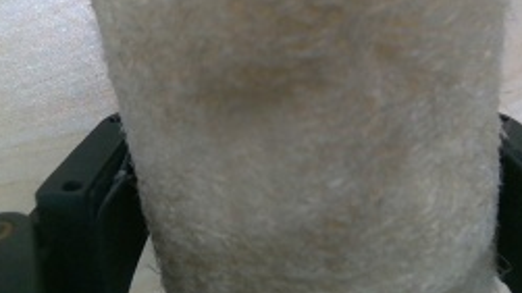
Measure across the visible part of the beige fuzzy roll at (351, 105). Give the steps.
Actual span ~ 5.5 cm
Endpoints: (119, 105), (498, 105)
Span in pixels = 498 - 119 = 379 px
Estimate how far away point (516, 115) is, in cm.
11.8
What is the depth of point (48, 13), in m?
0.11
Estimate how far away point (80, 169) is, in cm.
7.5
